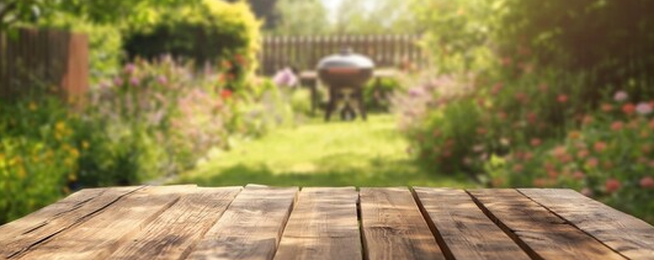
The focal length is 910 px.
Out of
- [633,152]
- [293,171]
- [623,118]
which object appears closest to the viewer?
[633,152]

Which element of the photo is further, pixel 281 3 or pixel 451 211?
pixel 281 3

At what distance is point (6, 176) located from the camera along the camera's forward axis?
6225 millimetres

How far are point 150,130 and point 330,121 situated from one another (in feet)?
23.1

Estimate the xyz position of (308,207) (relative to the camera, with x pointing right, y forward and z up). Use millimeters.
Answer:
(-58, 2848, -242)

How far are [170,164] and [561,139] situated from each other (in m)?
3.97

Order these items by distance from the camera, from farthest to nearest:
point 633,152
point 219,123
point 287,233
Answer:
point 219,123 → point 633,152 → point 287,233

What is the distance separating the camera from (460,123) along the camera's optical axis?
9.59 m

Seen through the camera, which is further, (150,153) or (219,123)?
(219,123)

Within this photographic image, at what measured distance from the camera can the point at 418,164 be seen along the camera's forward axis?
9901mm

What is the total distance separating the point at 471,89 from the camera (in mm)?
10442

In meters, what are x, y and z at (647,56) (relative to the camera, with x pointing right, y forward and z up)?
(3.12, 8.90, 0.72)

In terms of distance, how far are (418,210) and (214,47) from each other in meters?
12.0

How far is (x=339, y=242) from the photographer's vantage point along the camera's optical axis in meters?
2.27

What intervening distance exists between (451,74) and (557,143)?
4.40m

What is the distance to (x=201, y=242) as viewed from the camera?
7.45ft

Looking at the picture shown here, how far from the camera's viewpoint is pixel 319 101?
18.9 m

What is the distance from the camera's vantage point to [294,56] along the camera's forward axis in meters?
24.9

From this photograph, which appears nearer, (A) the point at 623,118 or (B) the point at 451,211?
(B) the point at 451,211

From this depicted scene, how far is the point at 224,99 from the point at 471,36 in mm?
3753

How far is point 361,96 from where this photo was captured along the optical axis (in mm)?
16402

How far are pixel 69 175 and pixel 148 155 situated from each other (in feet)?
5.11

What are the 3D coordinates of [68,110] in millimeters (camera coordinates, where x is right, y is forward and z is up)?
(-2552, 9014, 195)
